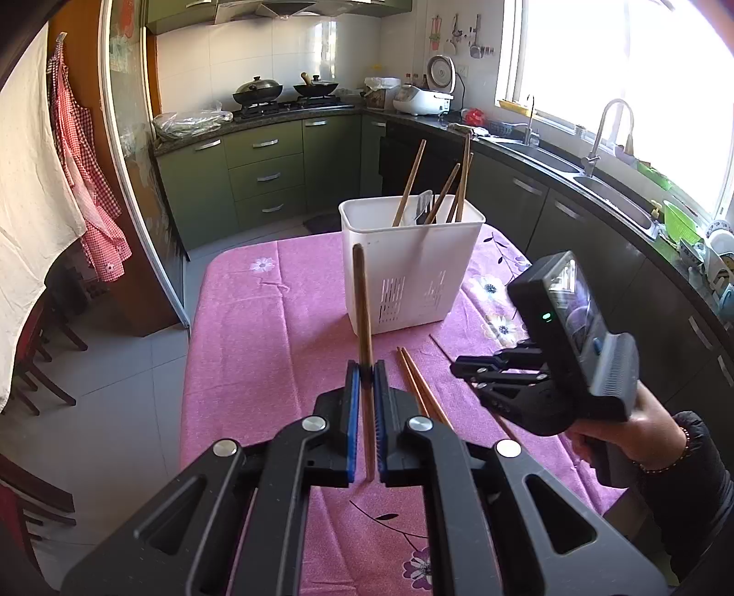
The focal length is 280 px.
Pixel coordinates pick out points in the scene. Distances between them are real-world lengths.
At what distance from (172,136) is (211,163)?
12.15 inches

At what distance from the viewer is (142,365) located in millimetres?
1050

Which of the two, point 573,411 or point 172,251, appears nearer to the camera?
point 573,411

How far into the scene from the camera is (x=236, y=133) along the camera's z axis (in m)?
1.256

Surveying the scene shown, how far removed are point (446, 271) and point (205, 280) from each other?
379mm

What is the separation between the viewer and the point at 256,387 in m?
0.298

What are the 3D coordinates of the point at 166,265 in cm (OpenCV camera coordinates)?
(-96.4, -17.0, 112.7)

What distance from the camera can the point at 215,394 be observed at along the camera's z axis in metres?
0.286

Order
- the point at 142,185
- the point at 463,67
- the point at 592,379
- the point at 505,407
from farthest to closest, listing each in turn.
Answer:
the point at 463,67
the point at 142,185
the point at 505,407
the point at 592,379

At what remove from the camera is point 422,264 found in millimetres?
284

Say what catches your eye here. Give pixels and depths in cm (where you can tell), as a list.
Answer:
- sink counter (596, 184)
- white slotted utensil holder (413, 262): 27.8 cm
- wooden chopstick (360, 298)

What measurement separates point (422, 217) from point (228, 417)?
314 mm

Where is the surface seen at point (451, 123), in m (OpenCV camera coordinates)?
(0.413, -0.837, 1.100)

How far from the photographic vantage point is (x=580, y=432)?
5.27 inches

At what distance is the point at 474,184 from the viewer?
1043 millimetres

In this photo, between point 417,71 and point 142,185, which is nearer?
point 142,185

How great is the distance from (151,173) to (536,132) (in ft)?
6.601

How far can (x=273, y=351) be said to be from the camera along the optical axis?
33.4cm
